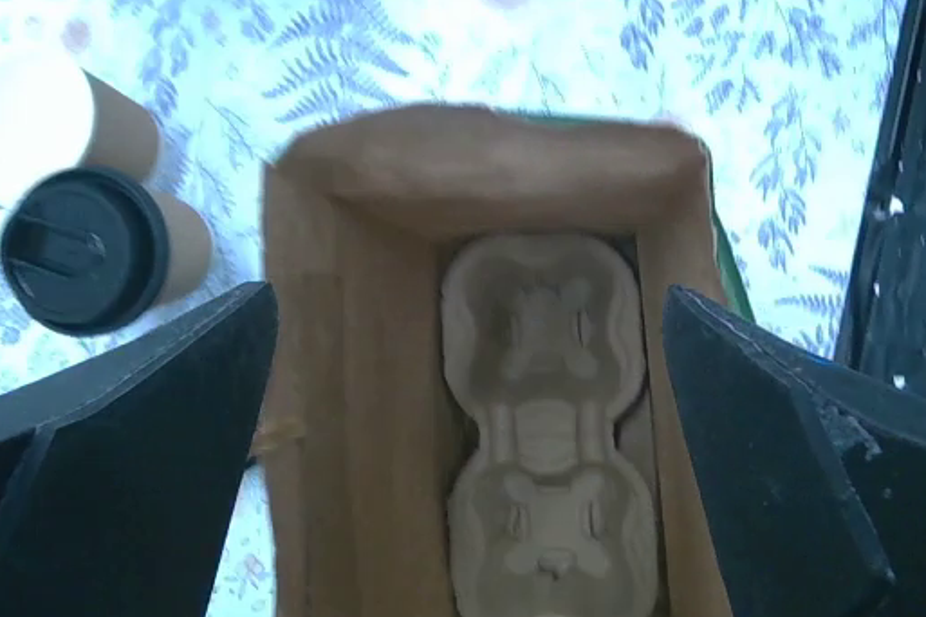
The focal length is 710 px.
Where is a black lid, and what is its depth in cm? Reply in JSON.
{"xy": [85, 237], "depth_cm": 35.4}
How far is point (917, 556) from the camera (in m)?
0.065
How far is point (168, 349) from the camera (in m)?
0.104
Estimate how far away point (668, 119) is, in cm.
42.2
